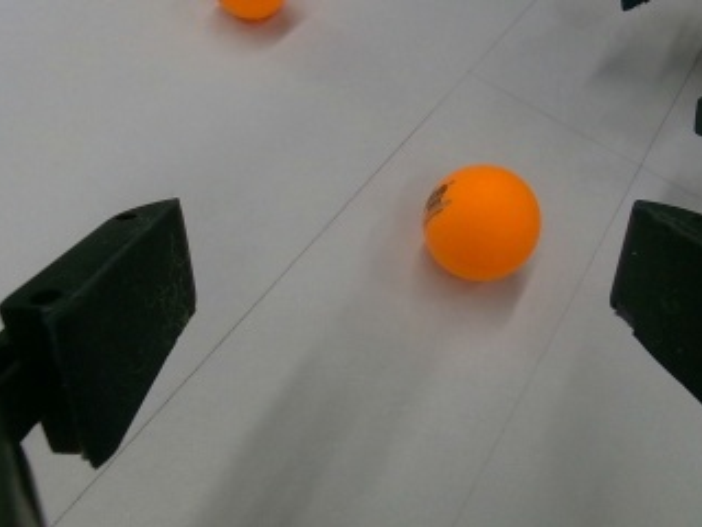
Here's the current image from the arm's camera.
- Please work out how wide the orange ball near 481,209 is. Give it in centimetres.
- 3.8 cm
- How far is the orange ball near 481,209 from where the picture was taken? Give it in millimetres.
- 150 mm
